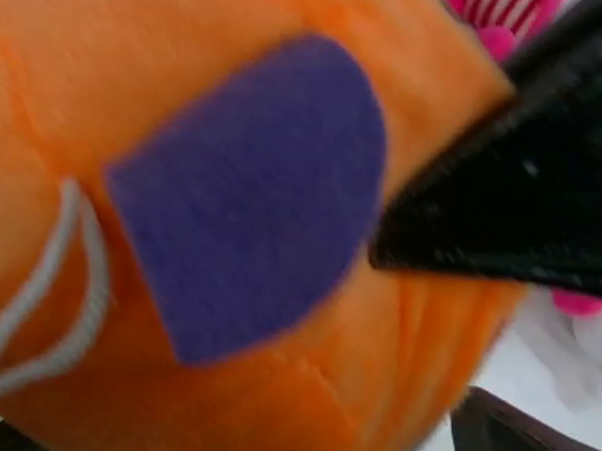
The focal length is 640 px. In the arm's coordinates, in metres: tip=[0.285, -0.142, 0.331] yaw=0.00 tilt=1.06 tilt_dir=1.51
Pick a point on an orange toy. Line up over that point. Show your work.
Orange toy: pixel (259, 371)
Where the gripper would land: (265, 404)
Error right in the picture ≈ -0.007 m
Error up in the picture ≈ 0.000 m
Picture right, in the arm's axes = (cos(yaw), sin(yaw)) = (cos(0.00), sin(0.00)) = (1.000, 0.000)
Picture up, in the arm's axes = (-sin(yaw), cos(yaw)) = (0.000, 1.000)
Move = error right · picture right + error up · picture up = -0.007 · (1.000, 0.000) + 0.000 · (0.000, 1.000) = (-0.007, 0.000) m
New position = tip + move = (0.285, -0.142) + (-0.007, 0.000) = (0.278, -0.142) m
Length of the move = √((-0.007)² + 0.000²) = 0.007 m
Lined up already (within 0.02 m)? 0.007 < 0.02, so yes
